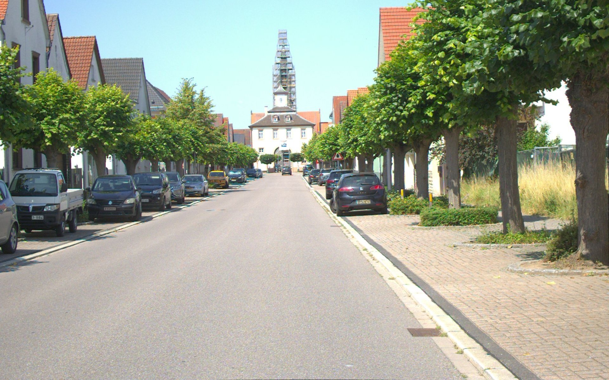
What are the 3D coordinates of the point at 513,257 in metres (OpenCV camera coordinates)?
(3.37, 1.13, 17.41)

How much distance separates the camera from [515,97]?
62.5ft

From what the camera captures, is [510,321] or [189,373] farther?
[510,321]

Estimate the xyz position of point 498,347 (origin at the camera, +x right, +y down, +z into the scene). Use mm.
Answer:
(1666, 1364, 9223)

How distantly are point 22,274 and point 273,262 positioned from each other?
13.4 feet

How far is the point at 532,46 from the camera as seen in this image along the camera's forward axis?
45.6 feet

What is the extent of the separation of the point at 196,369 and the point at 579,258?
7.66m

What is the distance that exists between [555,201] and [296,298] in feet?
58.2

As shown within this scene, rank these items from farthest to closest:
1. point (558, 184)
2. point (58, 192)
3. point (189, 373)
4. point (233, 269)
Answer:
point (558, 184) > point (58, 192) > point (233, 269) > point (189, 373)

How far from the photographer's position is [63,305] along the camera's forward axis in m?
12.8

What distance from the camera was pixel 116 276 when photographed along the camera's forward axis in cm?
1628

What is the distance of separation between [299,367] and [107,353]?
5.56ft

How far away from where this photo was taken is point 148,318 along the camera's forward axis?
1127 cm

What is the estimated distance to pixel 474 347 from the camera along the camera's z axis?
938 cm

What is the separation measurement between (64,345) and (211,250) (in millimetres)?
11199

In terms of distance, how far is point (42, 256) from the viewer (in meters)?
21.3

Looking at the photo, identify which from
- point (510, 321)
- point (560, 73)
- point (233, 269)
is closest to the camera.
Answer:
point (510, 321)

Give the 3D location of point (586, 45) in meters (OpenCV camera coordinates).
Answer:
(3.15, -1.55, 12.07)

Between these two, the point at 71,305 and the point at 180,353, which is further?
the point at 71,305

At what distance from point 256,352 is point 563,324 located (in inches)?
120

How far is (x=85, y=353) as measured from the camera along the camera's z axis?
916 centimetres

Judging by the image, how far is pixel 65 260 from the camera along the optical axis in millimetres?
20310

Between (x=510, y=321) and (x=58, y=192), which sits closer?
(x=510, y=321)
